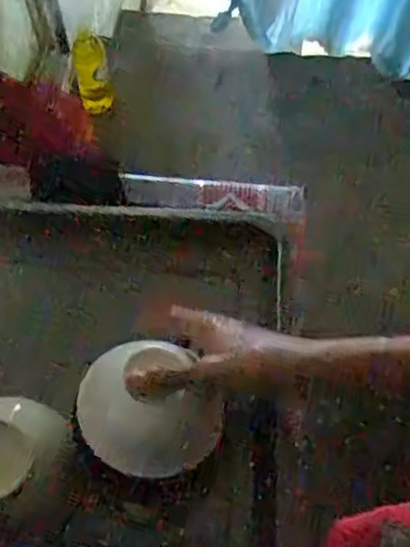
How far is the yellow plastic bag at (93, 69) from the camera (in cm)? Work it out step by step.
Edges: (83, 31), (99, 115)
True span: about 22.9 cm
Apparent span = sqrt((99 - 83)^2 + (115 - 31)^2) = 86 px
Focal length: about 640 px
Depth = focal length * true span / apparent span = 640 * 22.9 / 86 = 170.4 cm
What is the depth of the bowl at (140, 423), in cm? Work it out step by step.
Edges: (75, 409), (223, 409)
True span: about 10.7 cm
Apparent span = 223 - 75 = 148 px
Depth = focal length * true span / apparent span = 640 * 10.7 / 148 = 46.3 cm
